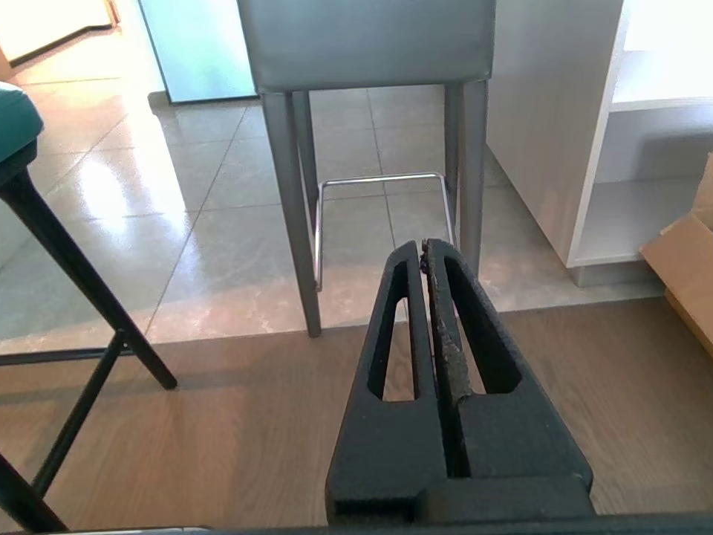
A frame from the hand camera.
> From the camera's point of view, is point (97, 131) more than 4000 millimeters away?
no
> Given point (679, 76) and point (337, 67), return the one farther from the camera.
point (679, 76)
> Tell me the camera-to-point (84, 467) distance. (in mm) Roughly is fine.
878 millimeters
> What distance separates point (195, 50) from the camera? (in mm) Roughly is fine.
2369 millimeters
